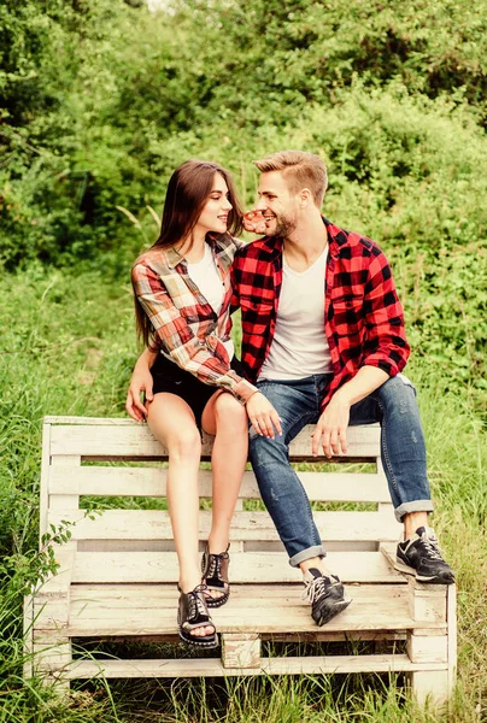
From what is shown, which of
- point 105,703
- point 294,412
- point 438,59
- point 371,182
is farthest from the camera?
point 438,59

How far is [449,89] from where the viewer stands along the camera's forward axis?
9.27 meters

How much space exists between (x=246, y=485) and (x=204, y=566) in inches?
13.0

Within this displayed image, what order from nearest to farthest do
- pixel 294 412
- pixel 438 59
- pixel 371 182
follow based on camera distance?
pixel 294 412 → pixel 371 182 → pixel 438 59

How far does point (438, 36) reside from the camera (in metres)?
8.69

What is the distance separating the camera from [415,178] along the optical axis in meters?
6.85

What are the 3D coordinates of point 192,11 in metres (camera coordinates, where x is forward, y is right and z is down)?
(10.77, -0.65, -4.47)

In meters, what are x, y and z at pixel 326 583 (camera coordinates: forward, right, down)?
(2.64, 0.26, 0.70)

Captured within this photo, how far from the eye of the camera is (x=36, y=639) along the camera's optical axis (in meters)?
2.56

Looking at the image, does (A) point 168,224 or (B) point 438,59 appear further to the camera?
(B) point 438,59

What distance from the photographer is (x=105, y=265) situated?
31.1 ft

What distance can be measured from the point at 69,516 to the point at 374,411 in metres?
1.15

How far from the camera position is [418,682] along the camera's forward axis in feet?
8.82

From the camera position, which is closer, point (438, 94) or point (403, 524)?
point (403, 524)

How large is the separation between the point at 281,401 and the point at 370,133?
4708 mm

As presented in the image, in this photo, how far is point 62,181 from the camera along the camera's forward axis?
37.3 feet

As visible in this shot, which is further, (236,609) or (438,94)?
(438,94)

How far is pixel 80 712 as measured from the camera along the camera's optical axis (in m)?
2.54

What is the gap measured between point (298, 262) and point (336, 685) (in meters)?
1.54

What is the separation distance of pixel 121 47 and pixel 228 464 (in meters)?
9.37

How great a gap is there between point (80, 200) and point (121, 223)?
67cm

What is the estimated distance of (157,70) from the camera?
1131 centimetres

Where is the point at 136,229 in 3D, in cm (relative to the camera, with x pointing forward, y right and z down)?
(1039, -131, -163)
